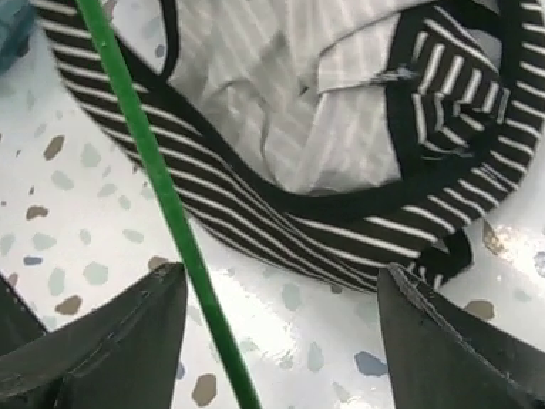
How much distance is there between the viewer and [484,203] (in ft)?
0.825

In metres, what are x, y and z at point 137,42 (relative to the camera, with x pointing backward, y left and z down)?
(-0.396, 0.095, -0.114)

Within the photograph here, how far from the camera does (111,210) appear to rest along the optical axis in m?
0.370

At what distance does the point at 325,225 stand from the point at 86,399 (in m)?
0.174

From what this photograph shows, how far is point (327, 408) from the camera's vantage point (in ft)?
0.961

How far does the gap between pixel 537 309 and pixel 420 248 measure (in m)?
0.080

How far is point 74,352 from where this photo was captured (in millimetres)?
87

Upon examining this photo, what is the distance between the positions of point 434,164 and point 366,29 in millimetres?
65

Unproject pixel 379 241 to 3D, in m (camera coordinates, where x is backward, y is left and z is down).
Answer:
(-0.240, -0.046, 0.016)

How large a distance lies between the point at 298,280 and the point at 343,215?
8.4cm

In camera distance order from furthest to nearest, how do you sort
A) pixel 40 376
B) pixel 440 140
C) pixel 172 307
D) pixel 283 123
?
pixel 283 123, pixel 440 140, pixel 172 307, pixel 40 376

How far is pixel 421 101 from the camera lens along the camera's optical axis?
225 mm

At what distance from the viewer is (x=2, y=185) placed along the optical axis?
0.409 meters

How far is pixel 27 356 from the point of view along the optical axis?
86mm

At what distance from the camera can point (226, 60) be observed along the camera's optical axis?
0.960ft

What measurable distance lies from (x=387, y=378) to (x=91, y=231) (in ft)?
0.692

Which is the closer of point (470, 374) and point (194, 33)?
point (470, 374)

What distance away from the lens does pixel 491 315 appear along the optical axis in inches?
10.85

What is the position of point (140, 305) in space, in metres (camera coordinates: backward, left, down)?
(-0.111, 0.026, 0.020)

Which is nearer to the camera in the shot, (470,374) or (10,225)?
(470,374)

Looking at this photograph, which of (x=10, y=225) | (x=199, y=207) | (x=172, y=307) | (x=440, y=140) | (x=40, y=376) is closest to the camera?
(x=40, y=376)

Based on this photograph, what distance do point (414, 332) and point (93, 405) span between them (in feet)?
0.197
